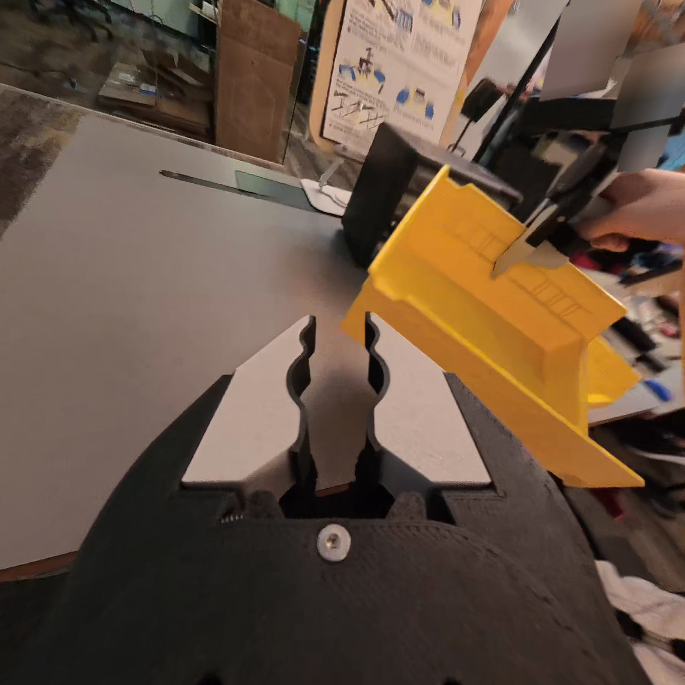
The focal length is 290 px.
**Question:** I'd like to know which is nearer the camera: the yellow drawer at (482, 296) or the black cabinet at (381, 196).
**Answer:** The yellow drawer.

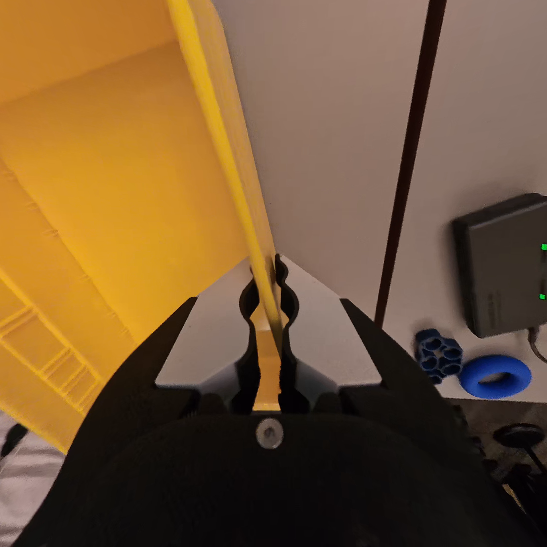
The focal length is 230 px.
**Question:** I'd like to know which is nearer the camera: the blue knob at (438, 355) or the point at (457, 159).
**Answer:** The point at (457, 159).

